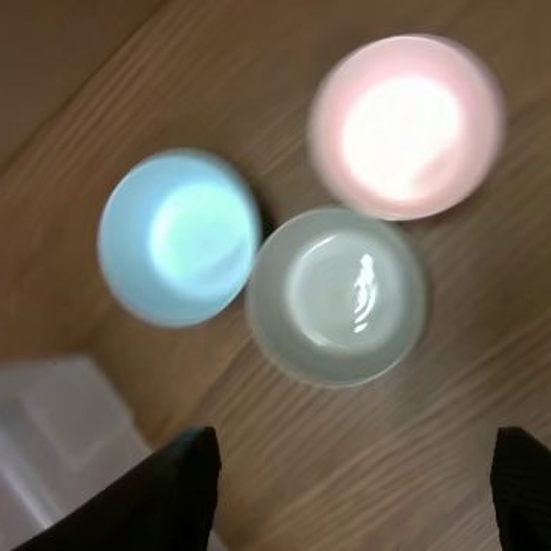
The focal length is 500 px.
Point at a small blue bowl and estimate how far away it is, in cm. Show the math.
Pixel: (178, 227)
Endpoints: (122, 181), (236, 294)
Size in pixels = √((236 - 122)² + (294 - 181)²) = 161 px
Actual size ≈ 11.6 cm
Distance from the camera = focal length × actual size / size in pixels = 500 × 11.6 / 161 = 36.0 cm
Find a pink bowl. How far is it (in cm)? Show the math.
Pixel: (406, 115)
Endpoints: (309, 127), (502, 127)
Size in pixels = 502 - 309 = 193 px
Actual size ≈ 12.8 cm
Distance from the camera = focal length × actual size / size in pixels = 500 × 12.8 / 193 = 33.2 cm
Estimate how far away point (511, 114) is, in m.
0.355
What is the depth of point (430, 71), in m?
0.346
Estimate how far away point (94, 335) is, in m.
0.414
